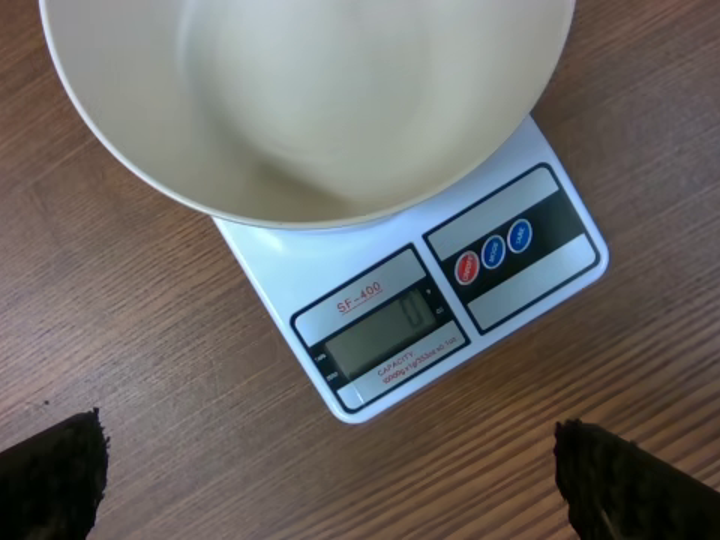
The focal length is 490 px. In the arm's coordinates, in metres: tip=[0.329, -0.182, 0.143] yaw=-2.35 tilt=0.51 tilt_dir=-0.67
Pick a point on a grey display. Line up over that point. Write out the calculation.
Grey display: pixel (399, 323)
Going straight down, the gripper lands at: (356, 357)
Offset right in the image ≈ 0.021 m
Offset up in the image ≈ 0.016 m
Image right, in the arm's axes = (cos(yaw), sin(yaw)) = (cos(-2.35), sin(-2.35)) = (-0.703, -0.711)
Image up, in the arm's axes = (-sin(yaw), cos(yaw)) = (0.711, -0.703)
Move = offset right × image right + offset up × image up = 0.021 × (-0.703, -0.711) + 0.016 × (0.711, -0.703) = (-0.003, -0.026) m
Target = tip + move = (0.329, -0.182) + (-0.003, -0.026) = (0.326, -0.208) m
Length of the move = √((-0.003)² + (-0.026)²) = 0.026 m
Lined up to begin with (within 0.02 m)? 0.026 ≥ 0.02, so no
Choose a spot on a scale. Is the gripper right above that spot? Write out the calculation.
Scale: pixel (396, 293)
Going straight down, the gripper lands at: (356, 357)
Offset right in the image ≈ 0.019 m
Offset up in the image ≈ 0.030 m
Image right, in the arm's axes = (cos(yaw), sin(yaw)) = (cos(-2.35), sin(-2.35)) = (-0.703, -0.711)
Image up, in the arm's axes = (-sin(yaw), cos(yaw)) = (0.711, -0.703)
Move = offset right × image right + offset up × image up = 0.019 × (-0.703, -0.711) + 0.030 × (0.711, -0.703) = (0.008, -0.035) m
Target = tip + move = (0.329, -0.182) + (0.008, -0.035) = (0.337, -0.217) m
Length of the move = √(0.008² + (-0.035)²) = 0.036 m
Lined up (within 0.02 m)? 0.036 ≥ 0.02, so no
